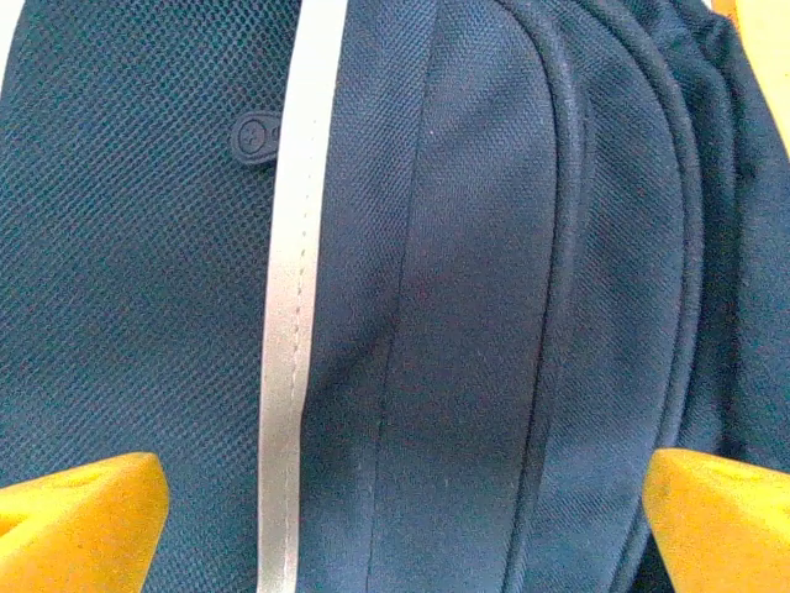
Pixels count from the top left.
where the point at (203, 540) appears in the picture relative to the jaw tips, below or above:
below
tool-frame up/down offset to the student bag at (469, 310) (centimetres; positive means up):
2.0
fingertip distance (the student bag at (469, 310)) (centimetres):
4.0
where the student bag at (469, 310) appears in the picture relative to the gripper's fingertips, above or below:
above
